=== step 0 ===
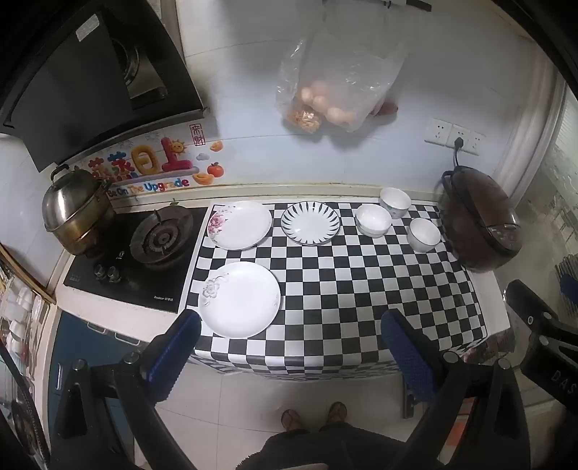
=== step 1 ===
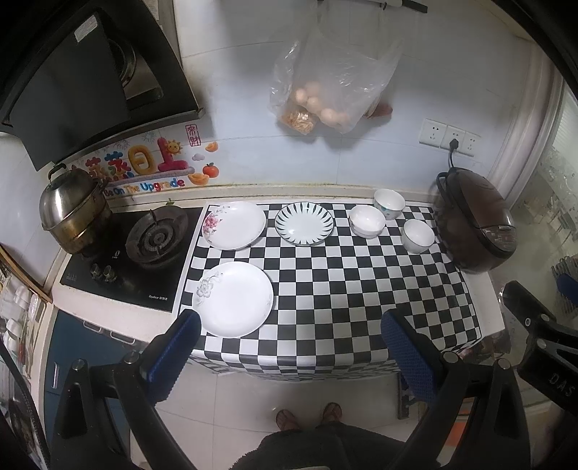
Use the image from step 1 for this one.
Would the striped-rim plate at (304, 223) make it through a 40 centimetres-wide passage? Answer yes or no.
Yes
